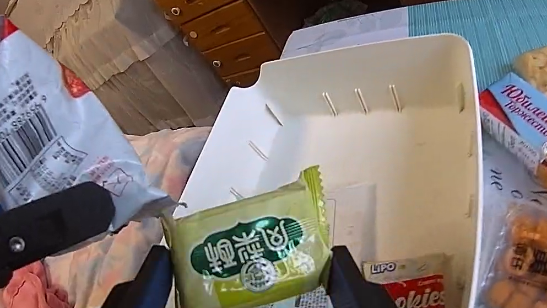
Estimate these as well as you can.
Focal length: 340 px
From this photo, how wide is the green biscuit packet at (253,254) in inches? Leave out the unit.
1.5
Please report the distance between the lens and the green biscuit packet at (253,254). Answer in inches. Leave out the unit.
4.3
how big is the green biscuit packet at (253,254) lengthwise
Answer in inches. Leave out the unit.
2.2
